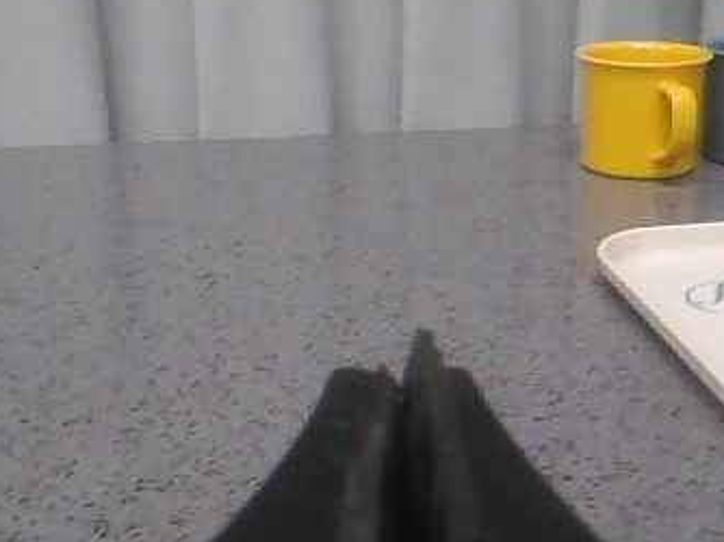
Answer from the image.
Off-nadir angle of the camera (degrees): 69 degrees
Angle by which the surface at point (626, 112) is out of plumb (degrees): 6 degrees
